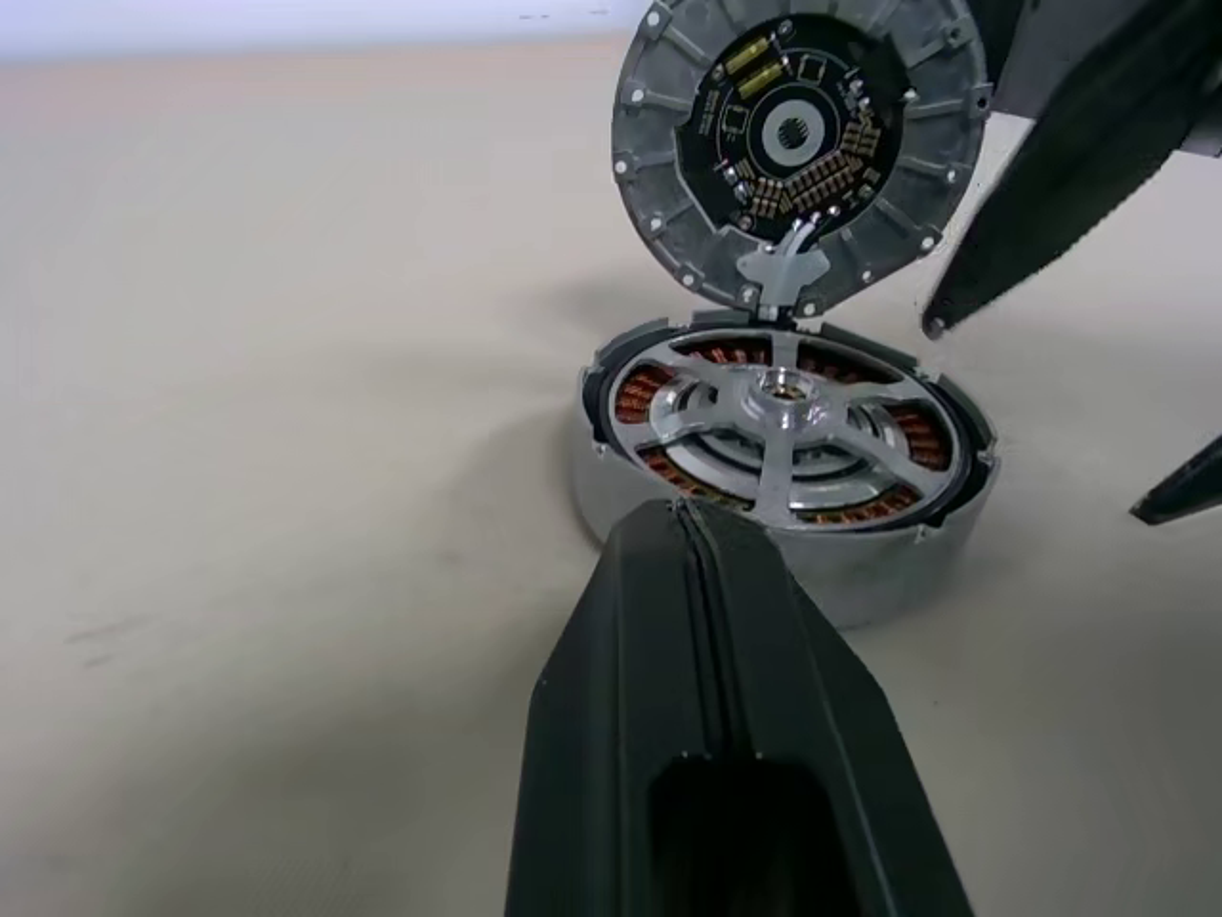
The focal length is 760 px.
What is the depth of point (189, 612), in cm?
14.3
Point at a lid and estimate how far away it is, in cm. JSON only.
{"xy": [795, 138], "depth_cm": 17.2}
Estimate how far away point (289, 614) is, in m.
0.144
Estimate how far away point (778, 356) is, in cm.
18.7
